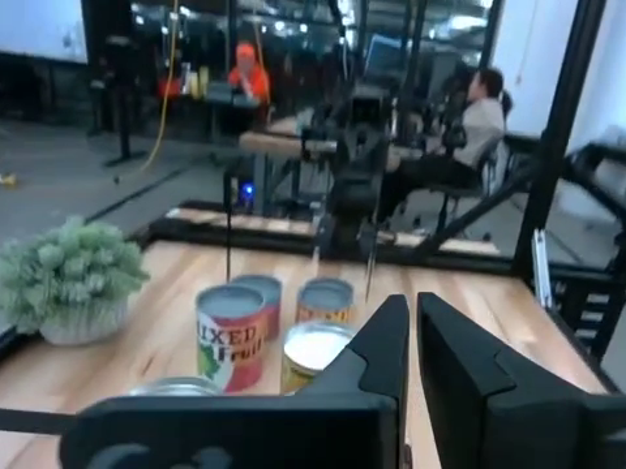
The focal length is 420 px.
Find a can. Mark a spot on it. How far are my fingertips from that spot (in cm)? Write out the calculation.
Where the fingertips would meet: pixel (411, 312), depth ≈ 11.0 cm
Can: pixel (230, 304), depth ≈ 40.8 cm
Forward = object depth - fingertip depth = 40.8 - 11.0 = 29.8 cm
Right of the fingertips ≈ -14.7 cm
Down from the fingertips ≈ 4.4 cm
Distance = √(forward² + right² + down²) = √(29.8² + (-14.7)² + 4.4²) = 33.5 cm
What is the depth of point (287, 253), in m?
0.842
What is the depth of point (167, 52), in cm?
392.9
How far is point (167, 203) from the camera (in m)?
3.572
